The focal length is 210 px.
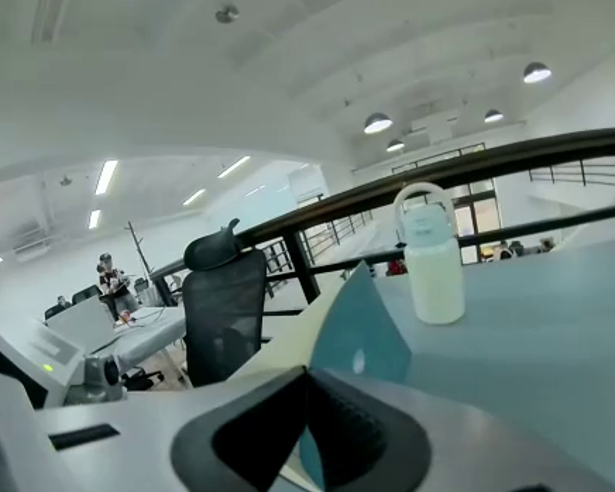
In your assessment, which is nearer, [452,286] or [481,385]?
[481,385]

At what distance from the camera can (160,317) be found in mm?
1052

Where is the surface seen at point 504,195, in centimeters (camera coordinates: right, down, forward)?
(503.0, -141.8, 428.6)

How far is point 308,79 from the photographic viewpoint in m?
3.398

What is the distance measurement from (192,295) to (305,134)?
4.238m

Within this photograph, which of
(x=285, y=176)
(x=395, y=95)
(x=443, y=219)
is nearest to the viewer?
(x=443, y=219)

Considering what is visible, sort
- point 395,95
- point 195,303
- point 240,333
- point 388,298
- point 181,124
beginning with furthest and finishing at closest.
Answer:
point 395,95
point 181,124
point 195,303
point 240,333
point 388,298

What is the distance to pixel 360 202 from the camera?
2.076 feet

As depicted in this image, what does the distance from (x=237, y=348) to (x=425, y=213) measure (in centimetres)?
70.8

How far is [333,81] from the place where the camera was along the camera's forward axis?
11.600 feet

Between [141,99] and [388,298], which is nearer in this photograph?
[388,298]

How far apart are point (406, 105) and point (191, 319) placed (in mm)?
5935

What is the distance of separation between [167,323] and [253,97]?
349.1cm

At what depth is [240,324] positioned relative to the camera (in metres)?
0.696

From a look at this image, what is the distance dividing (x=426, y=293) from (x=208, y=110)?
312.8 cm

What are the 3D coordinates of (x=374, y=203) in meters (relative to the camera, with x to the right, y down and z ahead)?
(0.201, -0.129, 0.624)

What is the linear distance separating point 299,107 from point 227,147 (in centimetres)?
234.6

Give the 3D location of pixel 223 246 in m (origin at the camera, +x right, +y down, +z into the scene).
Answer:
(-0.322, -0.003, 0.789)

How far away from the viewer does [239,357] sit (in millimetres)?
670

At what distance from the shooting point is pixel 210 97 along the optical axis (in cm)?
241.8

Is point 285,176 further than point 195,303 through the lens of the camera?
Yes

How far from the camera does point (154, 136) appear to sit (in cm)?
184.5

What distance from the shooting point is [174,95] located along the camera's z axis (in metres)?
1.997
